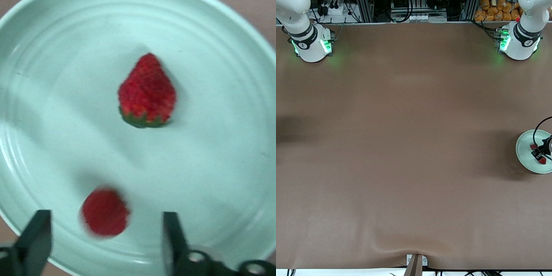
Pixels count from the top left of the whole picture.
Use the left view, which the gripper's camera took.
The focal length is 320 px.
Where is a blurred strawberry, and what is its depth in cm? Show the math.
Location: (104, 212)
Edges: (94, 190), (116, 234)
Apparent span = √((116 - 94)² + (234 - 190)²) = 49 px
Real span ≈ 3.3 cm
Depth = focal length · real span / apparent span = 320 · 3.3 / 49 = 21.6 cm
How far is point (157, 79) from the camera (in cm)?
16.5
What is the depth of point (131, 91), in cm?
16.2
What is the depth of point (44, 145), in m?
0.219
